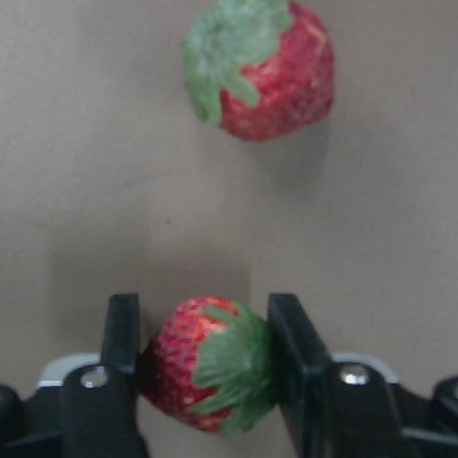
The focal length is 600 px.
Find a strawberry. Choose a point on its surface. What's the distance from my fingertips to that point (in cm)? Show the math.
Where the fingertips would meet: at (205, 336), depth ≈ 15.9 cm
Strawberry: at (259, 57), depth ≈ 11.3 cm
Forward = object depth - fingertip depth = 11.3 - 15.9 = -4.6 cm
Right of the fingertips ≈ 0.7 cm
Down from the fingertips ≈ -6.4 cm
Distance = sqrt(forward^2 + right^2 + down^2) = sqrt((-4.6)^2 + 0.7^2 + (-6.4)^2) = 7.9 cm
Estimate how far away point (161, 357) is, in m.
0.135
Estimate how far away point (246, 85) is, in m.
0.115
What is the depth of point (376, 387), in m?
0.109
